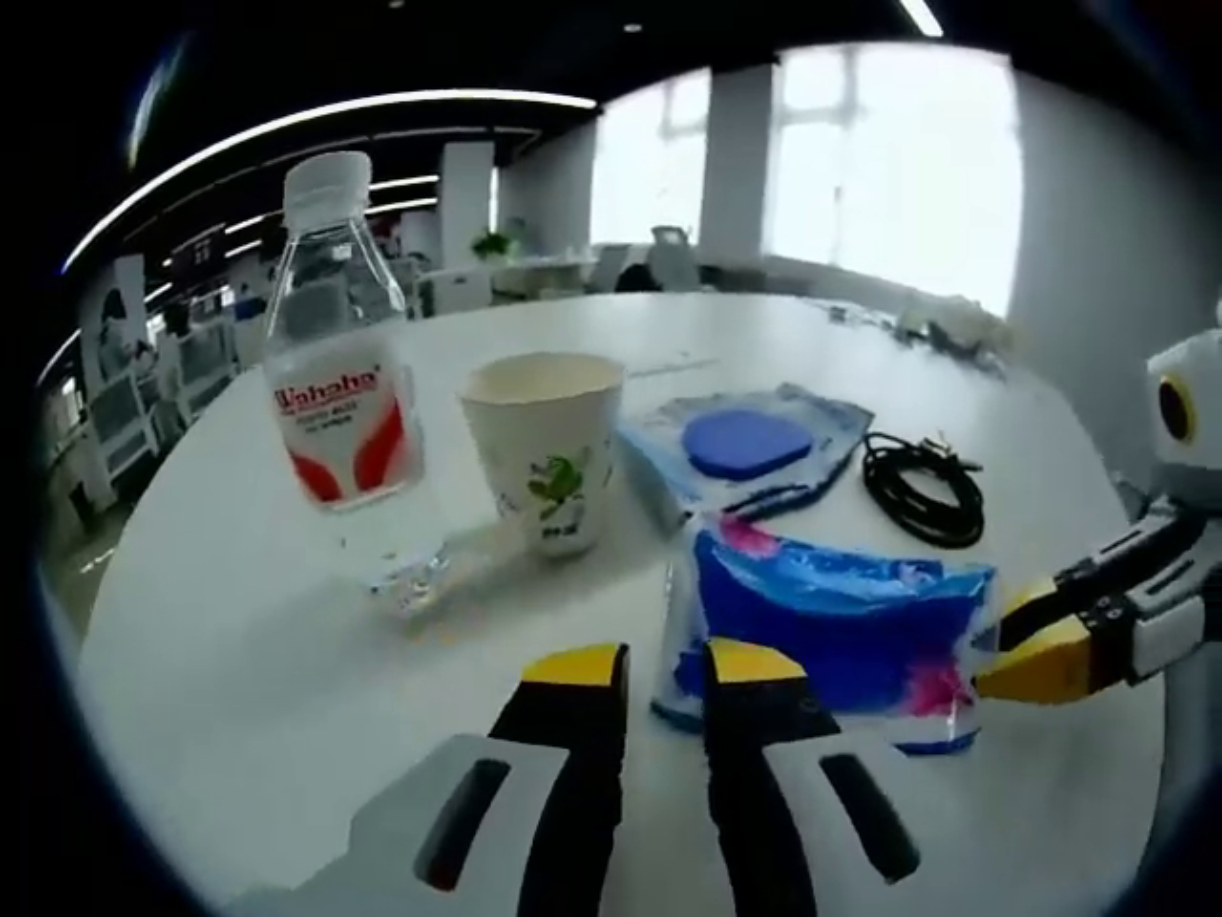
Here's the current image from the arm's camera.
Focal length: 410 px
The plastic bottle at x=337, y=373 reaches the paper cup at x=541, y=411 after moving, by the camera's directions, 5.4 cm to the right, 0.8 cm down and 4.8 cm forward.
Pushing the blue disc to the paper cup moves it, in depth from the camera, closer
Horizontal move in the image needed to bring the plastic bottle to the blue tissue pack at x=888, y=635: right.
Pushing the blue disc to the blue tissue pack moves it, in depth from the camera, closer
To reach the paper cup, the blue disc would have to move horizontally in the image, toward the left.
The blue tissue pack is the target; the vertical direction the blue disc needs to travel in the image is down.
